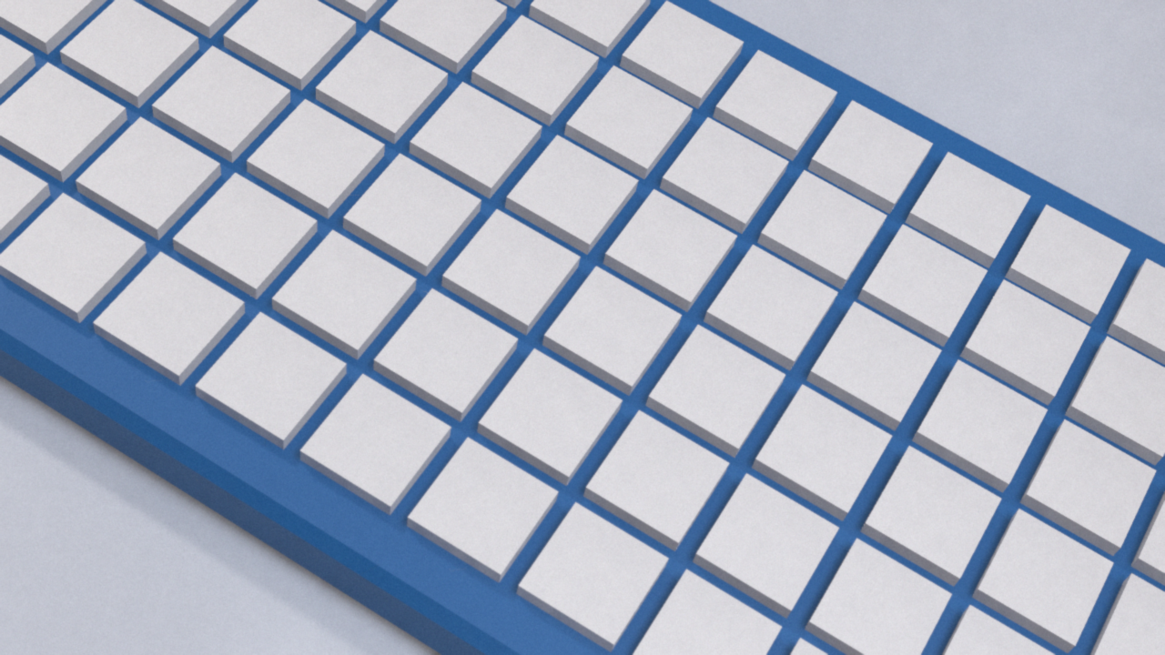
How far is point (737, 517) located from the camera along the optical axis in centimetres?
25.7

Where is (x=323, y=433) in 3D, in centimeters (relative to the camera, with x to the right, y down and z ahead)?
(-3.8, 1.6, 25.5)

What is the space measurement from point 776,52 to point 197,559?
5.34 inches

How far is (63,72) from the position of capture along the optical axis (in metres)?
0.28

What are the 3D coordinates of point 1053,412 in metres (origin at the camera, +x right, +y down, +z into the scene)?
(0.076, 0.014, 0.278)

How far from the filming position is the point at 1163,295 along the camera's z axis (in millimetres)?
290

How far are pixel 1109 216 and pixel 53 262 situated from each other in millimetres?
177

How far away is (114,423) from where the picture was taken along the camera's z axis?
25.8cm

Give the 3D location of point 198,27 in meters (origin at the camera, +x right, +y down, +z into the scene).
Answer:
(-0.066, -0.051, 0.295)

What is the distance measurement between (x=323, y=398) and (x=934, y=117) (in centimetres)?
13.4

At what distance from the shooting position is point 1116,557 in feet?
0.87

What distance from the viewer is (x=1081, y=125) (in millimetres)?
330

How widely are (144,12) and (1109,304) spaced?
0.560 ft

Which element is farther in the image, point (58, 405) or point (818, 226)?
point (818, 226)

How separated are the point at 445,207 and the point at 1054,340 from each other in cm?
10.2

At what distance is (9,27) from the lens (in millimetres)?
290

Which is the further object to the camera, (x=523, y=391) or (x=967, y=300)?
(x=967, y=300)

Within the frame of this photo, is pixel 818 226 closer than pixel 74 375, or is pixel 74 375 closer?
pixel 74 375

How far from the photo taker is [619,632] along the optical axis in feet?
0.80

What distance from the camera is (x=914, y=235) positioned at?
28.9 cm

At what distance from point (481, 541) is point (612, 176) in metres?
0.07
